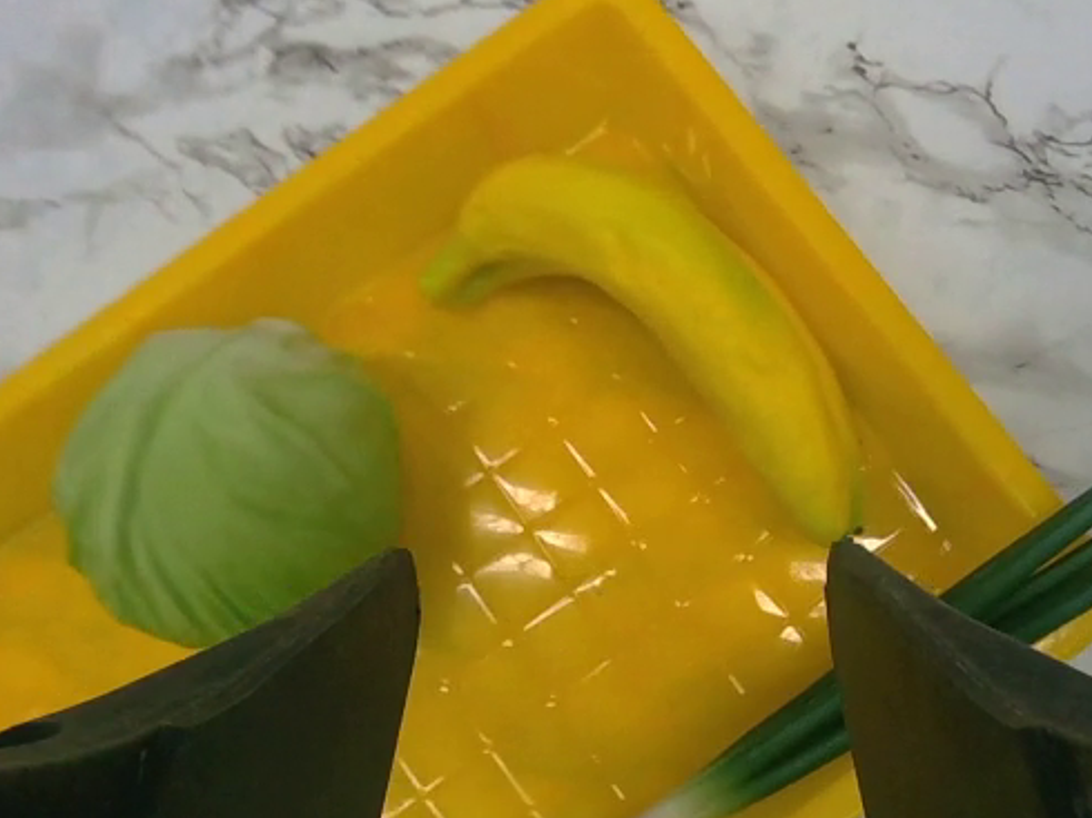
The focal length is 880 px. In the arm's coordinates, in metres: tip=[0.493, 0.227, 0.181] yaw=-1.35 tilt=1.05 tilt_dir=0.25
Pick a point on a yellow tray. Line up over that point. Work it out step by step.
Yellow tray: at (627, 591)
Spot straight below the gripper: (655, 587)
Gap right in the picture ≈ -0.009 m
Gap up in the picture ≈ -0.001 m
Picture right, in the arm's axes = (cos(yaw), sin(yaw)) = (cos(-1.35), sin(-1.35)) = (0.219, -0.976)
Picture up, in the arm's axes = (-sin(yaw), cos(yaw)) = (0.976, 0.219)
Move = gap right × picture right + gap up × picture up = -0.009 × (0.219, -0.976) + (-0.001) × (0.976, 0.219) = (-0.003, 0.009) m
New position = tip + move = (0.493, 0.227) + (-0.003, 0.009) = (0.490, 0.236) m
Distance to move = √((-0.003)² + 0.009²) = 0.009 m
Lined up to begin with (within 0.02 m)? 0.009 < 0.02, so yes
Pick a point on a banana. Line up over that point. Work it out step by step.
Banana: at (596, 224)
Spot straight below the gripper: (655, 587)
Gap right in the picture ≈ -0.013 m
Gap up in the picture ≈ 0.101 m
Picture right, in the arm's axes = (cos(yaw), sin(yaw)) = (cos(-1.35), sin(-1.35)) = (0.219, -0.976)
Picture up, in the arm's axes = (-sin(yaw), cos(yaw)) = (0.976, 0.219)
Move = gap right × picture right + gap up × picture up = -0.013 × (0.219, -0.976) + 0.101 × (0.976, 0.219) = (0.096, 0.035) m
New position = tip + move = (0.493, 0.227) + (0.096, 0.035) = (0.589, 0.262) m
Distance to move = √(0.096² + 0.035²) = 0.102 m
Lined up to begin with (within 0.02 m)? 0.102 ≥ 0.02, so no
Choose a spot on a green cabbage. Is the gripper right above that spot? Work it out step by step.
Green cabbage: at (230, 473)
Spot straight below the gripper: (655, 587)
Gap right in the picture ≈ -0.107 m
Gap up in the picture ≈ 0.028 m
Picture right, in the arm's axes = (cos(yaw), sin(yaw)) = (cos(-1.35), sin(-1.35)) = (0.219, -0.976)
Picture up, in the arm's axes = (-sin(yaw), cos(yaw)) = (0.976, 0.219)
Move = gap right × picture right + gap up × picture up = -0.107 × (0.219, -0.976) + 0.028 × (0.976, 0.219) = (0.004, 0.111) m
New position = tip + move = (0.493, 0.227) + (0.004, 0.111) = (0.497, 0.338) m
Distance to move = √(0.004² + 0.111²) = 0.111 m
Lined up (within 0.02 m)? 0.111 ≥ 0.02, so no
